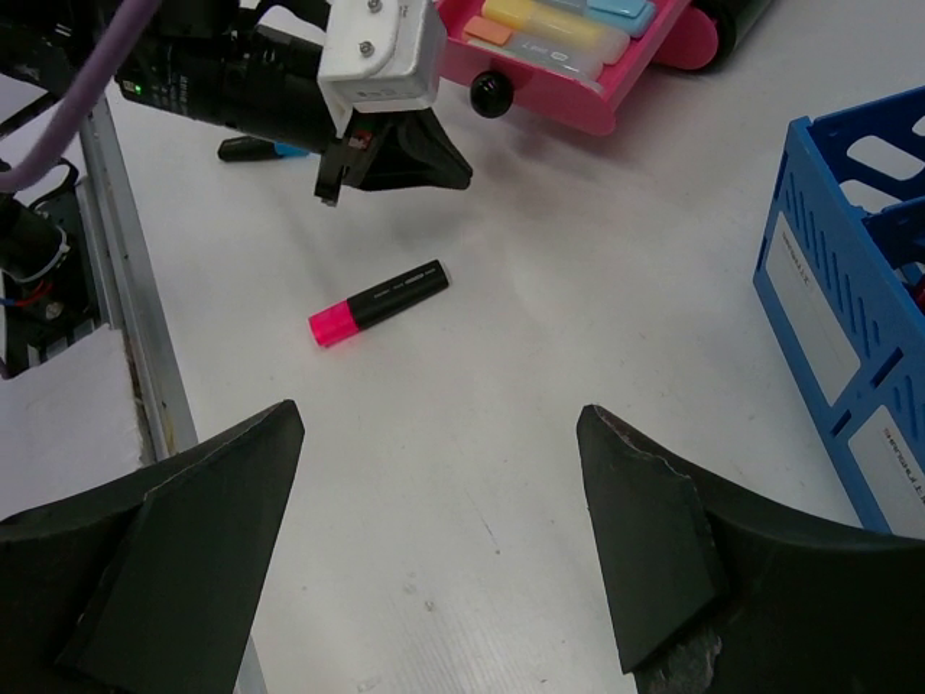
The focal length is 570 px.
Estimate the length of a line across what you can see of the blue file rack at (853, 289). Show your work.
Actual size ≈ 17.3 cm
Opposite edges: (839, 112), (839, 476)
Apparent size = 476 - 112 = 364 px
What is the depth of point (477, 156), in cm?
46.1
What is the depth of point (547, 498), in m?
0.32
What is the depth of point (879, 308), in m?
0.21
